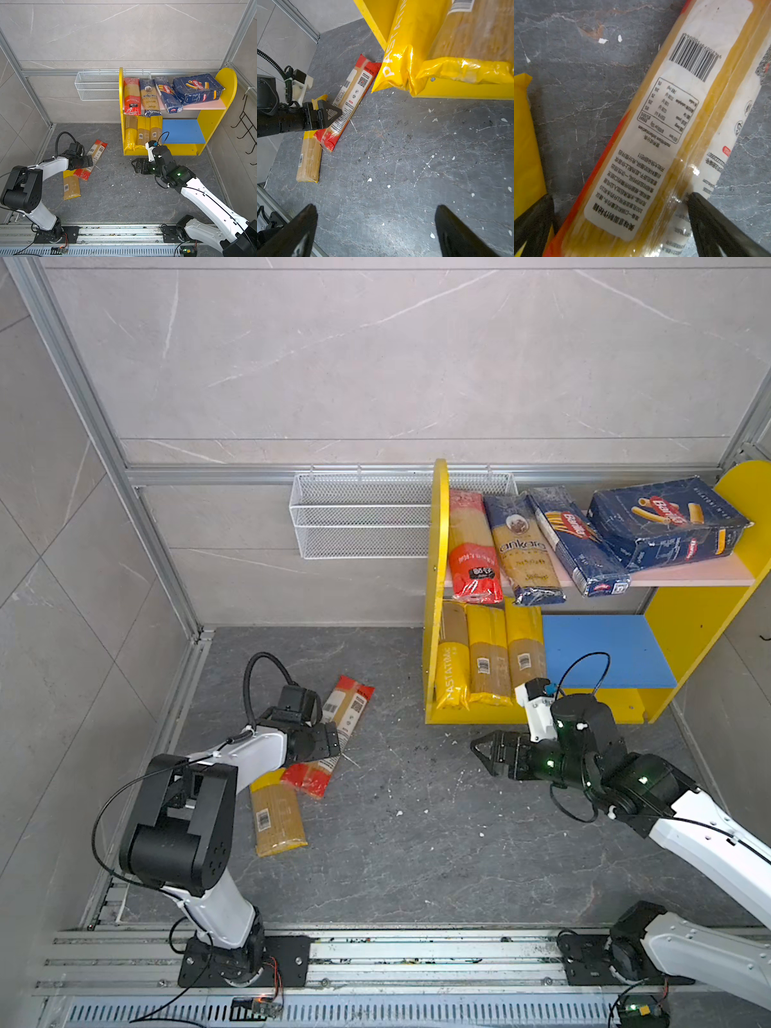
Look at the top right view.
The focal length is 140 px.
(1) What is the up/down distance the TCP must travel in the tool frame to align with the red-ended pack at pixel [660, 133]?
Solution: 41 mm up
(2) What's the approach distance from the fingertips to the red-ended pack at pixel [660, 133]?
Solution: 15 mm
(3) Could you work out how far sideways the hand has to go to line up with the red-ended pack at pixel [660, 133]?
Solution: 26 mm right
